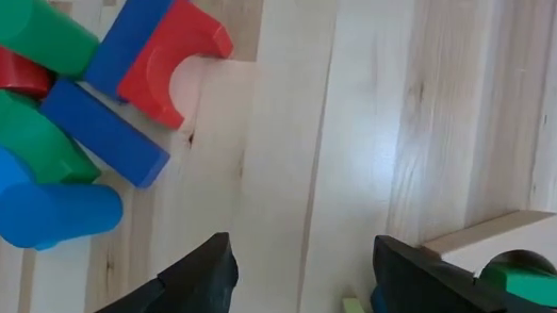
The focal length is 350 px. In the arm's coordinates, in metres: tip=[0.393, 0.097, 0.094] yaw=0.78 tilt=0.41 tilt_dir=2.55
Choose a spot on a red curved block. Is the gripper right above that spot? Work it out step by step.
Red curved block: pixel (189, 34)
Spot straight below the gripper: (306, 229)
Gap right in the image ~ -0.061 m
Gap up in the image ~ 0.104 m
Image right, in the arm's axes = (cos(yaw), sin(yaw)) = (cos(0.78), sin(0.78)) = (0.711, 0.703)
Image up, in the arm's axes = (-sin(yaw), cos(yaw)) = (-0.703, 0.711)
Move = gap right * image right + gap up * image up = -0.061 * (0.711, 0.703) + 0.104 * (-0.703, 0.711) = (-0.116, 0.031) m
Target = tip + move = (0.393, 0.097) + (-0.116, 0.031) = (0.277, 0.128) m
Distance to move = sqrt((-0.116)**2 + 0.031**2) = 0.120 m
Lined up (within 0.02 m)? 0.120 >= 0.02, so no
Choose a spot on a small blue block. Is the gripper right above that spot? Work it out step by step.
Small blue block: pixel (80, 114)
Spot straight below the gripper: (306, 229)
Gap right in the image ~ -0.128 m
Gap up in the image ~ 0.066 m
Image right, in the arm's axes = (cos(yaw), sin(yaw)) = (cos(0.78), sin(0.78)) = (0.711, 0.703)
Image up, in the arm's axes = (-sin(yaw), cos(yaw)) = (-0.703, 0.711)
Move = gap right * image right + gap up * image up = -0.128 * (0.711, 0.703) + 0.066 * (-0.703, 0.711) = (-0.137, -0.043) m
Target = tip + move = (0.393, 0.097) + (-0.137, -0.043) = (0.256, 0.054) m
Distance to move = sqrt((-0.137)**2 + (-0.043)**2) = 0.144 m
Lined up (within 0.02 m)? 0.144 >= 0.02, so no
